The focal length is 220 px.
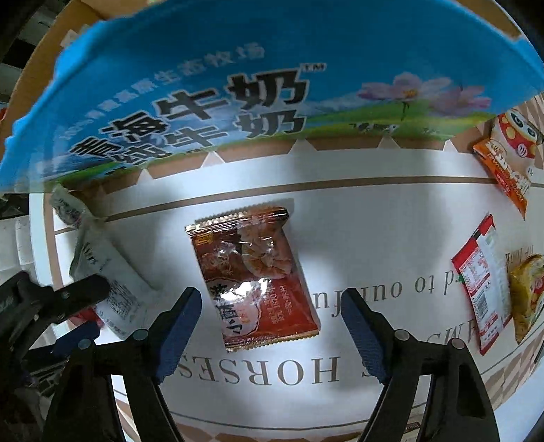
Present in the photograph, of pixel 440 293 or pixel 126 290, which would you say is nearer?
pixel 440 293

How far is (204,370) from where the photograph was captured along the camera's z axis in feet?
0.453

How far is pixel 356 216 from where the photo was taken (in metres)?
0.123

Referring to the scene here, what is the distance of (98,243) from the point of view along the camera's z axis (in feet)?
0.446

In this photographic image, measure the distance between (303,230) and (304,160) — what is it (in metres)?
0.042

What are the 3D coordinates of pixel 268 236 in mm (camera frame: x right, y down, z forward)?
(-2, 9, 126)

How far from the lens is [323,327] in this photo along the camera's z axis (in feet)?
0.416

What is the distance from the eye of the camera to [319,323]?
0.416 ft

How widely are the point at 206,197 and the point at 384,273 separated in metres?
0.124

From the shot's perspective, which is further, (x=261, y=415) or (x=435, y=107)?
(x=261, y=415)

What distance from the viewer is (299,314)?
0.414 feet

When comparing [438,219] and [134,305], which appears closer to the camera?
[438,219]

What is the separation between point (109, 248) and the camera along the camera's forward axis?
139mm

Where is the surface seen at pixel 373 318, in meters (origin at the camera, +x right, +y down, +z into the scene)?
(0.042, 0.039, 0.075)

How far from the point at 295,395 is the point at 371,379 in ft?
0.206

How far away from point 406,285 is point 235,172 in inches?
5.26

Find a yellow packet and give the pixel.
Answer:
[529,293]

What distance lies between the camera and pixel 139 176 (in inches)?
5.40
